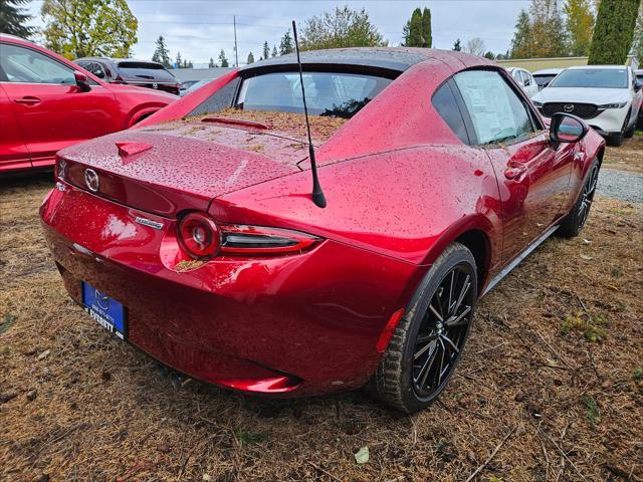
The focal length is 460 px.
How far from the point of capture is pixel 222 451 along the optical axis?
167 cm

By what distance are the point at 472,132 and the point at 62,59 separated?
4.72 meters

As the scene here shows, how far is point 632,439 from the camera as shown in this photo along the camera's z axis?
1.79 m

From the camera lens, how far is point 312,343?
55.7 inches

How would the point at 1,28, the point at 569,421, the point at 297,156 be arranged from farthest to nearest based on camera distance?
the point at 1,28
the point at 569,421
the point at 297,156

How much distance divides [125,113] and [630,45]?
21.4 meters

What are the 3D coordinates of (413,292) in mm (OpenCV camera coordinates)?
(314, 176, 1576)

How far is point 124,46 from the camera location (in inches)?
1098

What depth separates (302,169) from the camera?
4.84 feet

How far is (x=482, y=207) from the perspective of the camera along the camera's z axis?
1922 mm

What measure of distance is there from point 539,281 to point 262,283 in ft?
8.09

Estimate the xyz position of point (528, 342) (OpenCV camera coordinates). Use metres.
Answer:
(1.08, 0.53, 2.42)

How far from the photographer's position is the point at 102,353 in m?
2.19

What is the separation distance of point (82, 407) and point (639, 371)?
8.13ft

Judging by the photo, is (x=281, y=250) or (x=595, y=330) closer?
(x=281, y=250)

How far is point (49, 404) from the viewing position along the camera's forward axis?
73.5 inches

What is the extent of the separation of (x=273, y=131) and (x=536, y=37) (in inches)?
1950

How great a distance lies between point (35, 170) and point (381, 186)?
178 inches

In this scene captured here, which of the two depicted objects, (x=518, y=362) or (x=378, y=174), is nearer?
(x=378, y=174)

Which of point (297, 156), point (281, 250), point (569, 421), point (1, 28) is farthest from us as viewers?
point (1, 28)

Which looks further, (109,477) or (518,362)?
(518,362)

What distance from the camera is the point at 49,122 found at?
187 inches

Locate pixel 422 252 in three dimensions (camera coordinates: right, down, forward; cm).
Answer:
(34, 4, 156)
